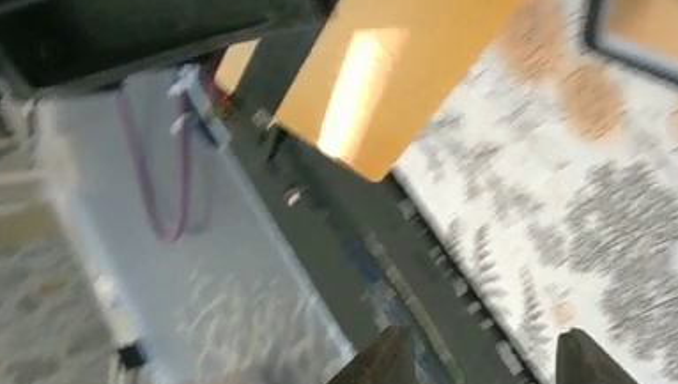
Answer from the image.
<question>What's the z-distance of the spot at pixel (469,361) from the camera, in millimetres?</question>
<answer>370</answer>
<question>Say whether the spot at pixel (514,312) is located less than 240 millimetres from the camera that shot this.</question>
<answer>no</answer>
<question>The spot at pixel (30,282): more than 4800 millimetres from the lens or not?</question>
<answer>no</answer>
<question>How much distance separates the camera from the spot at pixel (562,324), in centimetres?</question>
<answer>31.2</answer>
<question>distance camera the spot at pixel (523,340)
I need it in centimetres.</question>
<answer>33.5</answer>
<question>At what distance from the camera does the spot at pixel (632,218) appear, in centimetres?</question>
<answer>26.9</answer>
